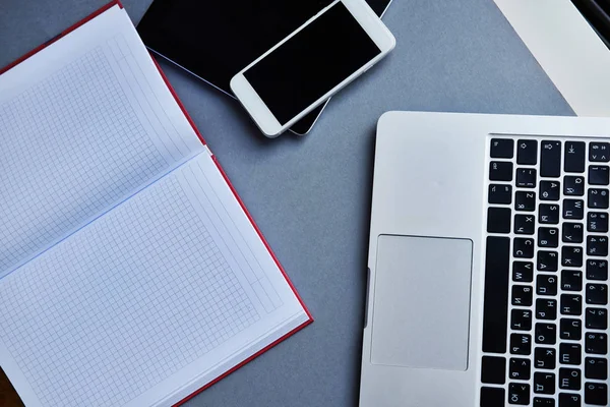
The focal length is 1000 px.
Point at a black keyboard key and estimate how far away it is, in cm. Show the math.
Pixel: (496, 294)
Edge pixels: (494, 352), (498, 237)
Apparent size = √((498 − 494)² + (352 − 237)²) = 115 px
True size ≈ 9.3 cm
Distance from the camera = focal length × true size / apparent size = 1000 × 9.3 / 115 = 80.9 cm
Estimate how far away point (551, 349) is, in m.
0.793
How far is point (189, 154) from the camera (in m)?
0.868
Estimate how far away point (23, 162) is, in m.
0.887
